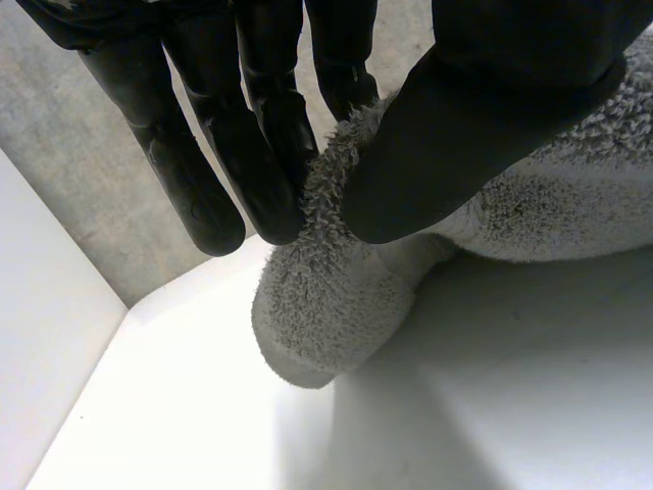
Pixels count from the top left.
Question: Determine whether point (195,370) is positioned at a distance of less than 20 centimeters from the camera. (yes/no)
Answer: no

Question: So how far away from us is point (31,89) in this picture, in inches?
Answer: 23.1

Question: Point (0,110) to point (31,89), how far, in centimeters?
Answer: 5.5

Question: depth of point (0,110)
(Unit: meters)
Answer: 0.585

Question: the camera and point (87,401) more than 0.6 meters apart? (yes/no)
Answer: no

